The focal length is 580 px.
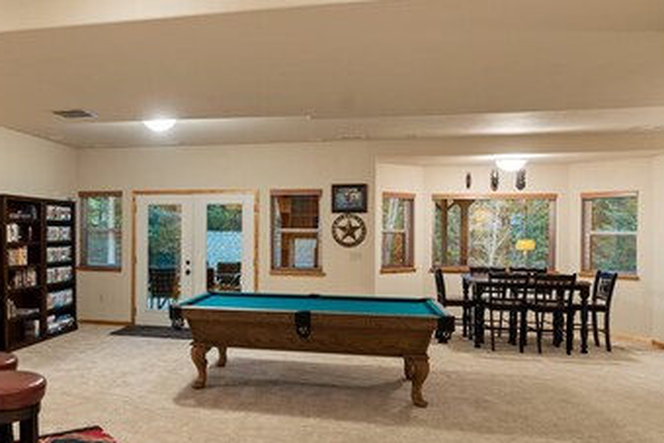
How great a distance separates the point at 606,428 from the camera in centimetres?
503

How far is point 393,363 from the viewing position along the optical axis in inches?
267

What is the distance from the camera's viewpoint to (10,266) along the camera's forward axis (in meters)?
6.82

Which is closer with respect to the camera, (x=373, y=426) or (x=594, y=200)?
(x=373, y=426)

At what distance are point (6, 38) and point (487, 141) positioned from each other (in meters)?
6.71

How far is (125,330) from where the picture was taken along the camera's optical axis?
26.9ft

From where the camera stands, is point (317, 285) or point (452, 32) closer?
point (452, 32)

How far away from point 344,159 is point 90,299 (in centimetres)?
455

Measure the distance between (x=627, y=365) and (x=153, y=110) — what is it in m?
6.04

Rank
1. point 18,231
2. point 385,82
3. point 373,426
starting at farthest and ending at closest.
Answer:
1. point 18,231
2. point 373,426
3. point 385,82

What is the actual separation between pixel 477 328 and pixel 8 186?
638cm

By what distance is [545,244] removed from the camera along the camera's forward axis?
991cm

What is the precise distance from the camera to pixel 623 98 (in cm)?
482

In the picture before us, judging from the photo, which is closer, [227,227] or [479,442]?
[479,442]

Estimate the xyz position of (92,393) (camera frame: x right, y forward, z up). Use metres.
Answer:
(-2.22, 5.09, -1.60)

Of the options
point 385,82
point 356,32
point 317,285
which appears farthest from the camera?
point 317,285

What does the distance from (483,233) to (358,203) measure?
2420 mm

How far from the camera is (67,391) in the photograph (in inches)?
201

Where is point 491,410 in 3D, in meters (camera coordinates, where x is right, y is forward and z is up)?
(1.30, 5.28, -1.61)

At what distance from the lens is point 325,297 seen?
20.6 feet

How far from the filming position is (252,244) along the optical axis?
8759 mm

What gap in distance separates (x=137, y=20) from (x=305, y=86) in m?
1.60

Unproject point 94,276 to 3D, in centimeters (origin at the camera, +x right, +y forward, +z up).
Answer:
(-381, 883, -88)
